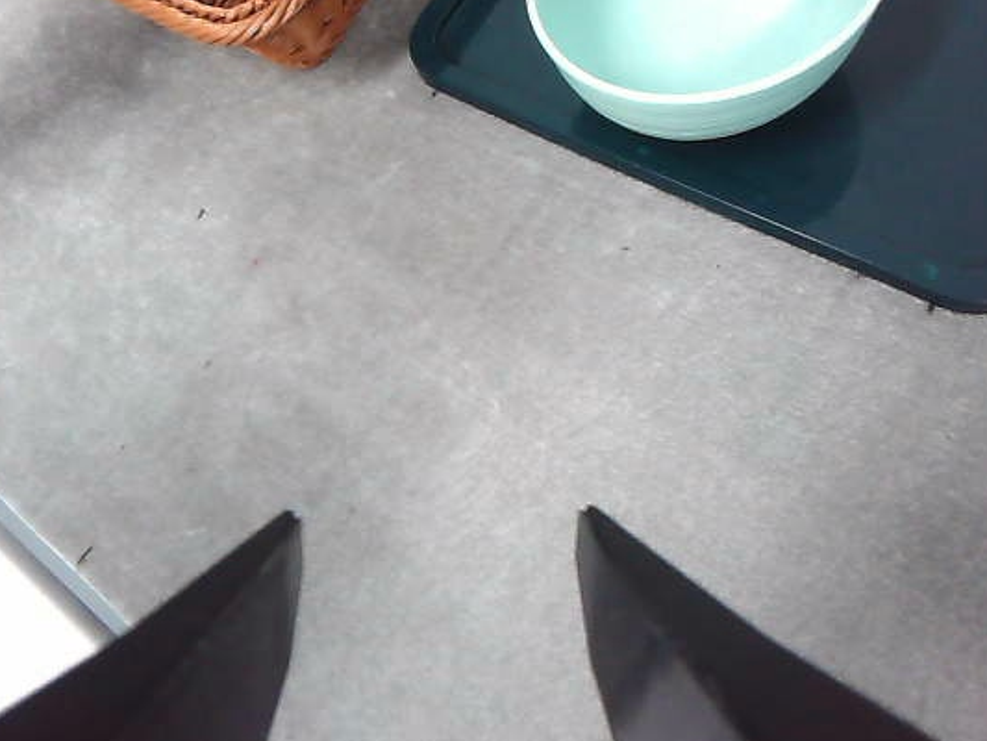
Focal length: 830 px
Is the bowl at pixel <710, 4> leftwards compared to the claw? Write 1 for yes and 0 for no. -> 0
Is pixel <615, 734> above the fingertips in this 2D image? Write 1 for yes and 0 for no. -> 0.
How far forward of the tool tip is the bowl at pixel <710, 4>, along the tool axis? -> About 26.1 cm, forward only.
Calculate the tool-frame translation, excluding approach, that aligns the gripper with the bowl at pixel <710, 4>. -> It's 11.1 cm to the right and 7.5 cm up in the gripper's frame.
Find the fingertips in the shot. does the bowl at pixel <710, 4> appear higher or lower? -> The bowl at pixel <710, 4> is higher in the shot.
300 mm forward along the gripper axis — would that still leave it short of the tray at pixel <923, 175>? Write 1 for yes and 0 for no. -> 0
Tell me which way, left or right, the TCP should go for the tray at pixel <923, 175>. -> The tray at pixel <923, 175>? right.
